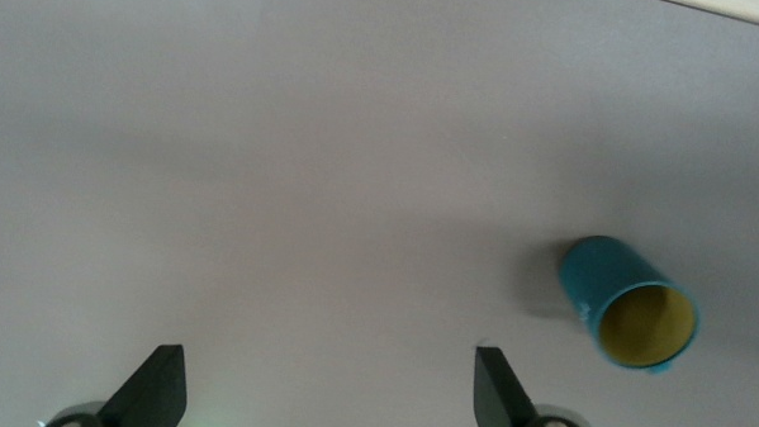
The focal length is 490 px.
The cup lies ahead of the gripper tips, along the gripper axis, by 255mm.
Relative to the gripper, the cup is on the right.
